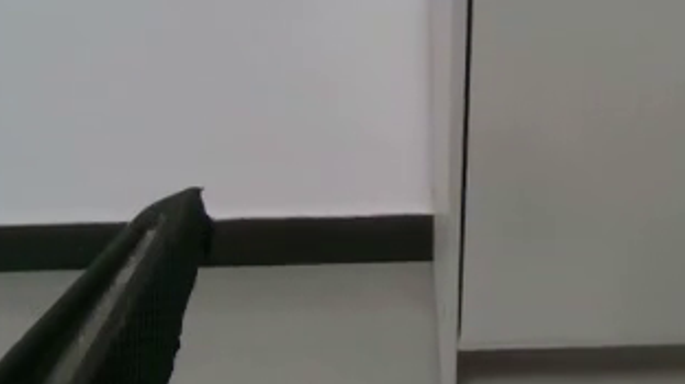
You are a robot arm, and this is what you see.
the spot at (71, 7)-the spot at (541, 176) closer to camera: The spot at (541, 176).
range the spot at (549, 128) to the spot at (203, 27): 36.1 cm.
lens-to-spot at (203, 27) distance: 66.1 cm.
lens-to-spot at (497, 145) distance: 42.9 cm.
